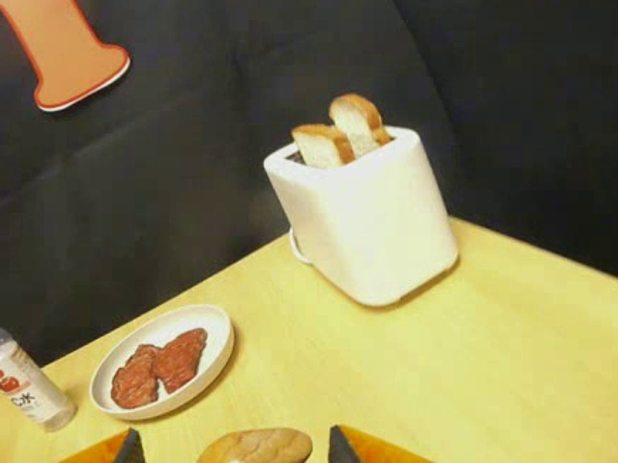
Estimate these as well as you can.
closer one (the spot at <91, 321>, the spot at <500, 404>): the spot at <500, 404>
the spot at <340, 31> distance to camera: 72.6 cm
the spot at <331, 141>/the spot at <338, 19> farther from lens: the spot at <338, 19>
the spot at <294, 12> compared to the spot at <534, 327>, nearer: the spot at <534, 327>
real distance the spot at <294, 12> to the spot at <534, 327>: 65.1 cm
